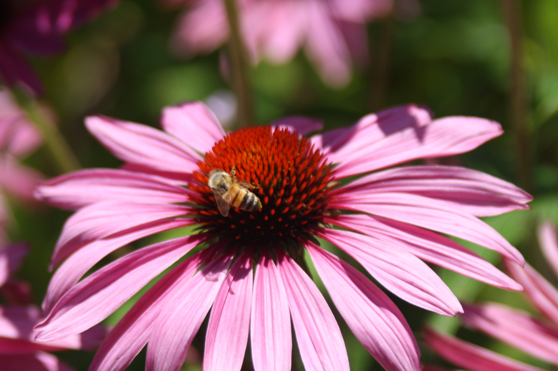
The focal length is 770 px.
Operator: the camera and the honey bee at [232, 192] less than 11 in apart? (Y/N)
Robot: Y
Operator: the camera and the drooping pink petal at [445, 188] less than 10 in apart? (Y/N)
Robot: Y
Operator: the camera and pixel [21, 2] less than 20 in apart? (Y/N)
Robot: Y
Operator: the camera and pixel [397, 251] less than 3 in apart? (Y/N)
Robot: N
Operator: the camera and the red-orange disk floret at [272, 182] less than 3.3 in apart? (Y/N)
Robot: N
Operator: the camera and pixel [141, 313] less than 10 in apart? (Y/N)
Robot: Y
